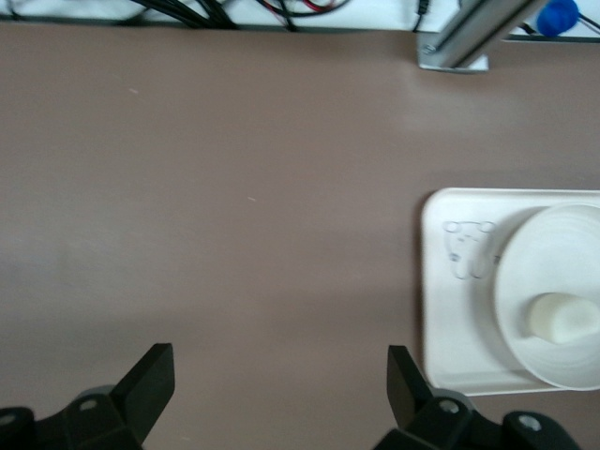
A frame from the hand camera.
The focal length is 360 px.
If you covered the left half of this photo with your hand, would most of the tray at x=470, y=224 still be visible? yes
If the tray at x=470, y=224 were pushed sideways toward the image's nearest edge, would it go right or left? right
